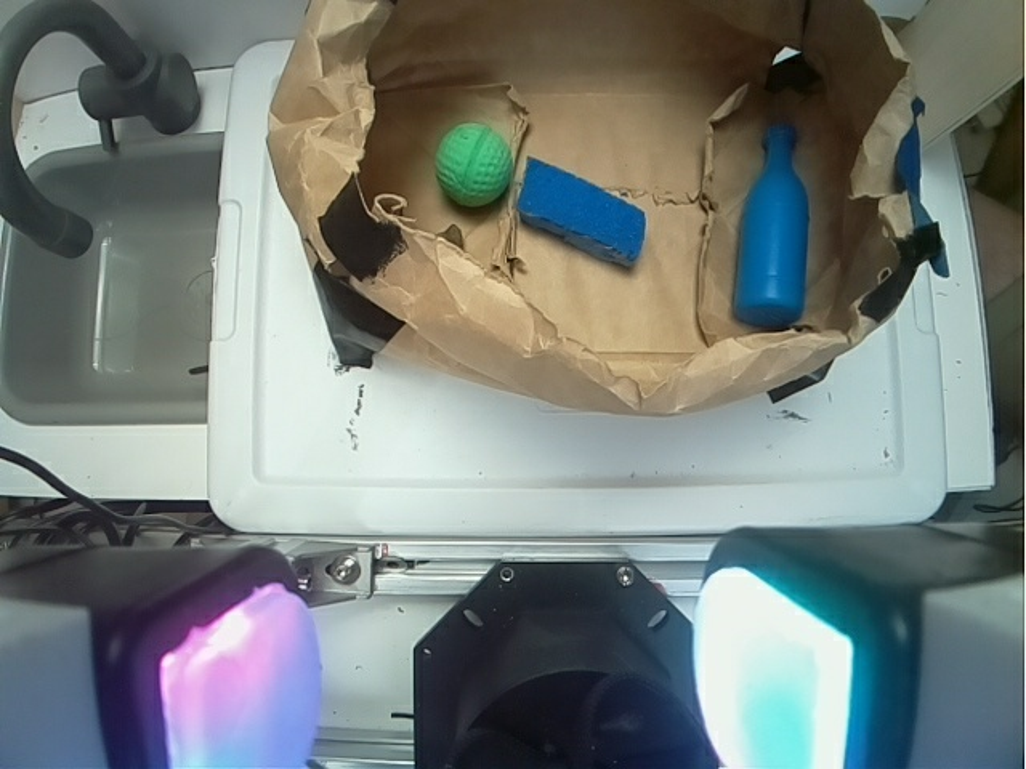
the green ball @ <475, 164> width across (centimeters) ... 3.9
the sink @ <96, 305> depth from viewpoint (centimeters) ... 32.6
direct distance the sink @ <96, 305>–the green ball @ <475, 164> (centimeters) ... 26.1
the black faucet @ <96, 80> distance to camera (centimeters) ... 28.0
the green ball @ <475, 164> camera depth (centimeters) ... 25.7
